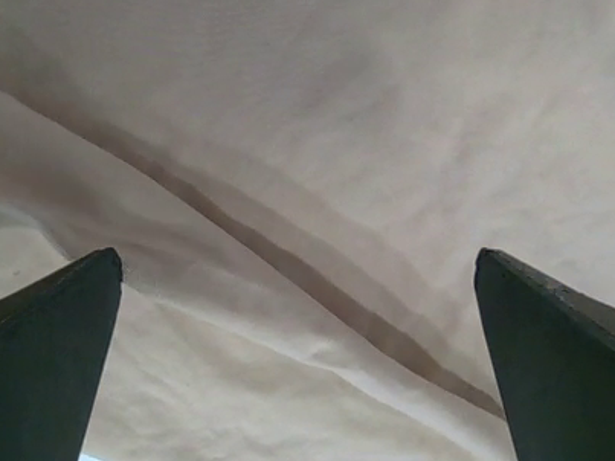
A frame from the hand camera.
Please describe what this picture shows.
The picture shows a close view of creased, pale beige fabric with a long diagonal fold, with a dark gripper finger at each side of the frame.
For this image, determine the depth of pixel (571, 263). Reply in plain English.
Around 0.237 m.
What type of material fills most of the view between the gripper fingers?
Pale fabric
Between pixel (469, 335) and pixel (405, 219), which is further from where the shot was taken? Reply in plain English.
It's pixel (469, 335).
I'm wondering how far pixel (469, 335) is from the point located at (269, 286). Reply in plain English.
Approximately 0.092 m.
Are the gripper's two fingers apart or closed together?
The two gripper fingers are apart.
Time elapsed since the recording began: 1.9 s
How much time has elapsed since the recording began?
1.9 seconds
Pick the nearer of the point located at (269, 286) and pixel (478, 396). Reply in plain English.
The nearer one is the point located at (269, 286).
